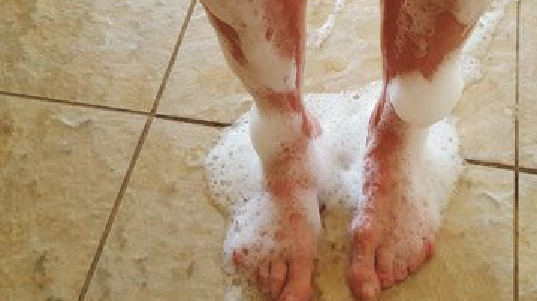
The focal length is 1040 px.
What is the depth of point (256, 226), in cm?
124.1
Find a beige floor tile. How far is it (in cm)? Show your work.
Position in the image: (350, 33)
Edge pixels: (198, 9), (512, 60)
Apparent span = √((512 − 198)² + (60 − 9)²) = 318 px
True span ≈ 43.0 cm
Distance from the camera = focal length × true span / apparent span = 1040 × 43.0 / 318 = 140.6 cm
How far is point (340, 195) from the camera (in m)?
1.271
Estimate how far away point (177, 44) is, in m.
1.415
